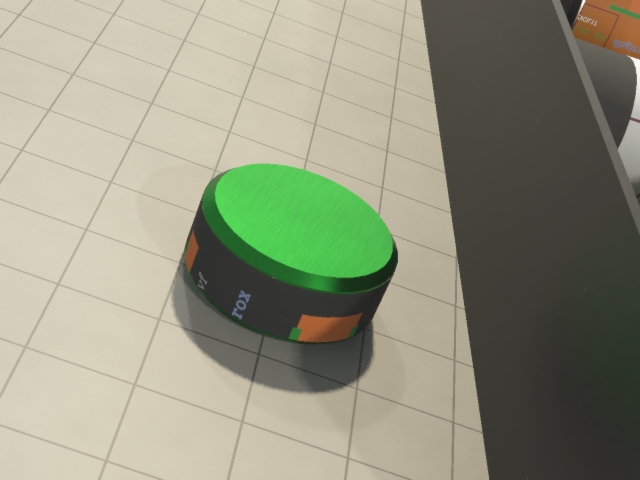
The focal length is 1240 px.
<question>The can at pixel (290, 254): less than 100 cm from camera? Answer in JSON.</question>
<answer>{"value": true}</answer>
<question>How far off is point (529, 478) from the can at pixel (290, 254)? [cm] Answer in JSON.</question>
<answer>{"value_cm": 12.5}</answer>
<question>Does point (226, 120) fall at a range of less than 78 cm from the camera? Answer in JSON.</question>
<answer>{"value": true}</answer>
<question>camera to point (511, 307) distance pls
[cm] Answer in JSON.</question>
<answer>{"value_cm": 50.1}</answer>
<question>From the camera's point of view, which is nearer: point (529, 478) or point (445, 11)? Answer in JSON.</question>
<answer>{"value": "point (529, 478)"}</answer>
